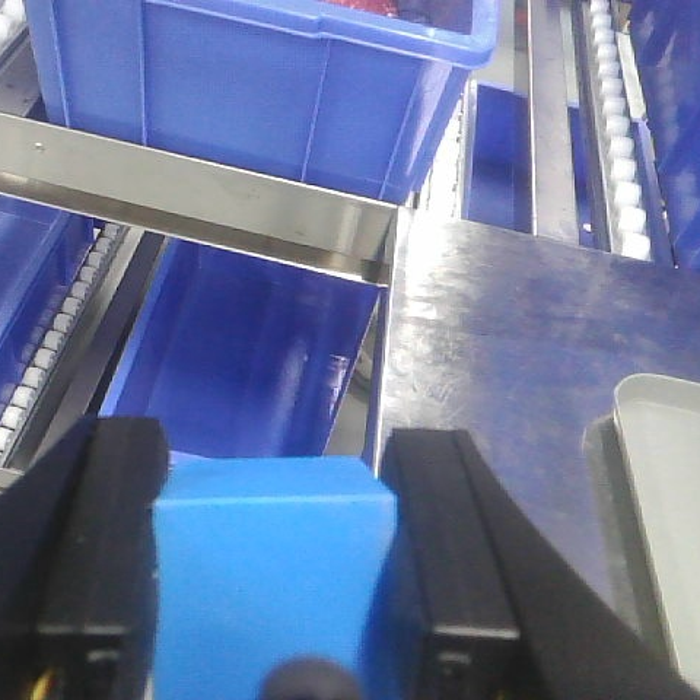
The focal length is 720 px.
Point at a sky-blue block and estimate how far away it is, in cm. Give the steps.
Location: (271, 578)
Opposite edges: (274, 458), (274, 665)
Size in the image = 665 − 458 = 207 px
Real size ≈ 2.8 cm
Depth = focal length × real size ÷ size in the image = 720 × 2.8 ÷ 207 = 9.7 cm
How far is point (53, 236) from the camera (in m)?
1.068
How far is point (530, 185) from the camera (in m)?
0.626
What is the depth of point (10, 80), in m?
0.637
